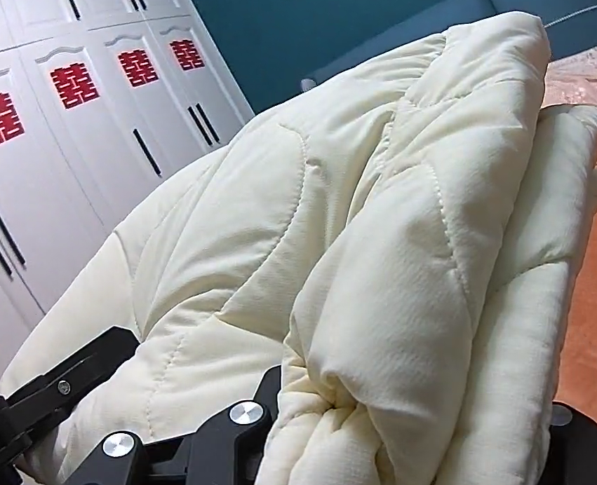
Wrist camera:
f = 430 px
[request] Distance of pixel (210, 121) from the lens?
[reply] The estimated depth of pixel (210, 121) from the camera is 213 centimeters.
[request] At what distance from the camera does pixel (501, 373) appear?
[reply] Pixel (501, 373) is at a depth of 7 centimeters.
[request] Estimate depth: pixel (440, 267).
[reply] Looking through the camera, pixel (440, 267) is about 7 centimeters away.
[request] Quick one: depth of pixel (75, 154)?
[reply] Seen from the camera, pixel (75, 154) lies at a depth of 148 centimeters.
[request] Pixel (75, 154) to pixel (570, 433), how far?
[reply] The actual distance between pixel (75, 154) and pixel (570, 433) is close to 173 centimeters.
